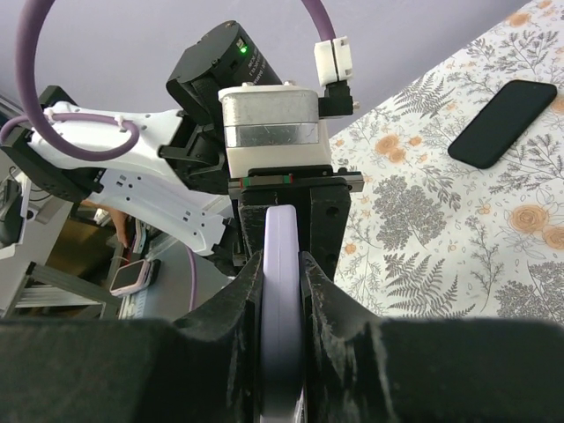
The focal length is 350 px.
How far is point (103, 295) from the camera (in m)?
2.37
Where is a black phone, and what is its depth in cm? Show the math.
Position in the image: (503, 110)
Endpoints: (464, 162), (538, 82)
Span in the image = sqrt((538 - 464)^2 + (162 - 82)^2) = 109 px
Actual span ≈ 15.5 cm
Distance = focal length * actual span / span in the image = 350 * 15.5 / 109 = 49.8 cm
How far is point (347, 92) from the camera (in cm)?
15.3
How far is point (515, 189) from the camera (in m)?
0.45
